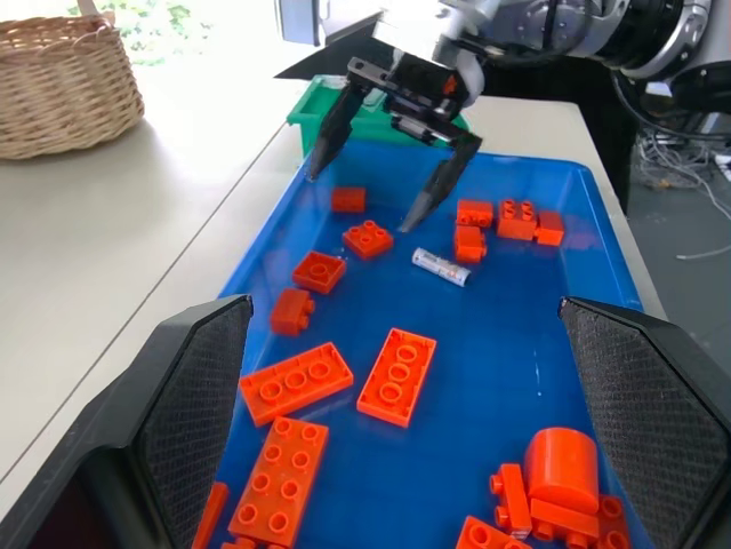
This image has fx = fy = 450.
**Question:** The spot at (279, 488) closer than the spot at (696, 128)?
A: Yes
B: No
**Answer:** A

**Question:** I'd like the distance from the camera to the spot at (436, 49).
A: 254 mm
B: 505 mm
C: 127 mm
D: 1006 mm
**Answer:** A

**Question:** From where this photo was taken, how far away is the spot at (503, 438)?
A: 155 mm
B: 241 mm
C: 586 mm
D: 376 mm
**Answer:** B

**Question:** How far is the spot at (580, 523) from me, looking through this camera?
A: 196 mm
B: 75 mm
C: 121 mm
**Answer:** A

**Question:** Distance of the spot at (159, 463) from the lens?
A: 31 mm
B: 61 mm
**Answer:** B

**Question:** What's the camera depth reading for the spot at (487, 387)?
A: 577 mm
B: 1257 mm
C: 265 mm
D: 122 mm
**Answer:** C

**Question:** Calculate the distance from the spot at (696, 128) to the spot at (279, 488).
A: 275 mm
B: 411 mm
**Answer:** B

